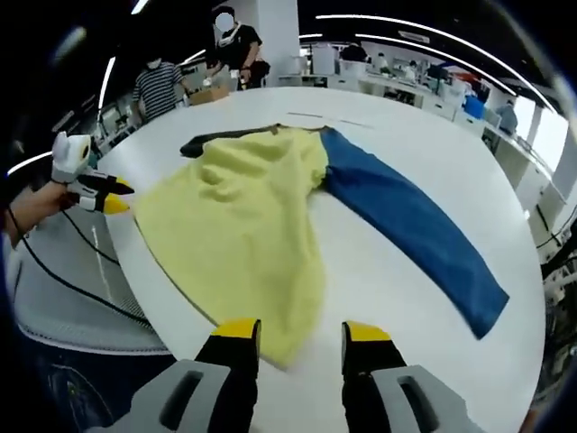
[request] How far off is the surface at (x=394, y=96) from whoever took this picture in cm? Digits only.
[reply] 330.1
[request] i need the depth for the surface at (x=363, y=100)
I need it in cm. Digits only.
[reply] 64.7
[request] Tell me the distance from the viewpoint to the surface at (x=354, y=206). I need it in cm. Digits only.
[reply] 22.6
[request] Could you estimate how far the surface at (x=215, y=197) is from the camera in cm? Digits only.
[reply] 25.2
[request] which one is more distant the surface at (x=194, y=218) or the surface at (x=248, y=177)
[reply] surface at (x=248, y=177)
[request] Distance of the surface at (x=160, y=220) from the lens in cm? Digits only.
[reply] 23.3
